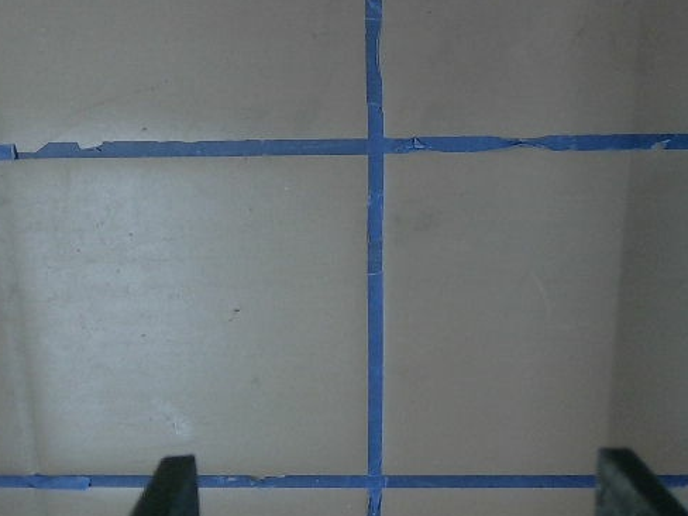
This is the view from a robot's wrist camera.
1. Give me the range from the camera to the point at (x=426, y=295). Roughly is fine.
About 439 mm.
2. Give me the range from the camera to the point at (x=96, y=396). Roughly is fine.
About 465 mm.
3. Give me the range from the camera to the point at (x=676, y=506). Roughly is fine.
About 119 mm.
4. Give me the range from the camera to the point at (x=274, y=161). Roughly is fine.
About 418 mm.
